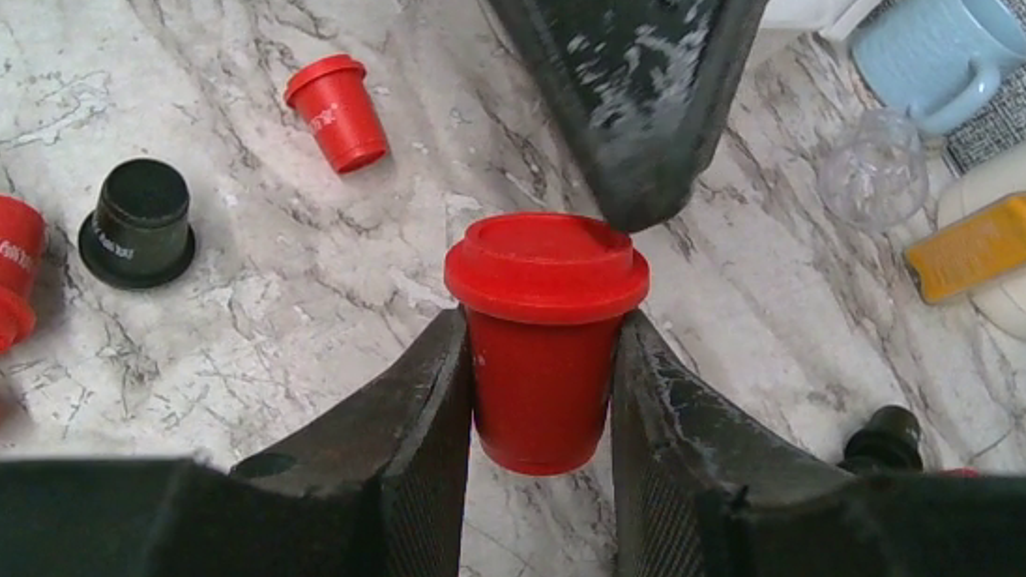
Operator: How wide is the black coffee capsule located at (135,242) where the fingers would close on it? Answer in a sentence.
Robot: In reality, the black coffee capsule located at (135,242) is 3.6 cm wide.
Operator: Please tell me the depth of the black coffee capsule located at (135,242) as seen from the camera. Answer in a sentence.
Robot: The black coffee capsule located at (135,242) has a depth from the camera of 23.5 cm.
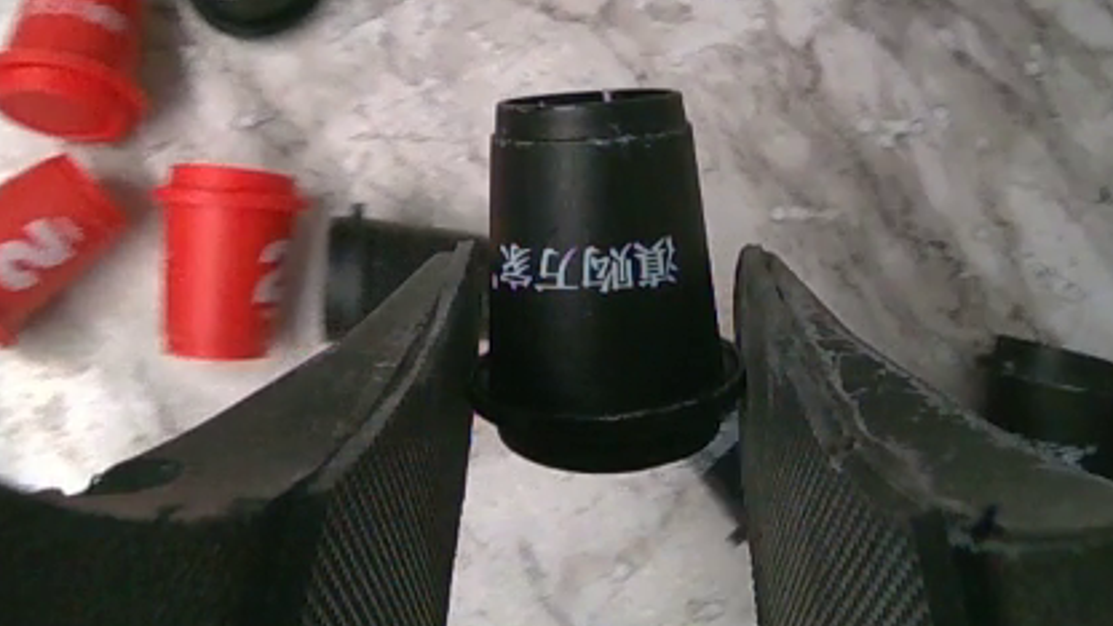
Operator: Please tell me the depth of the black coffee capsule located at (608,373) as seen from the camera. Answer in a sentence.
Robot: The black coffee capsule located at (608,373) has a depth from the camera of 12.2 cm.
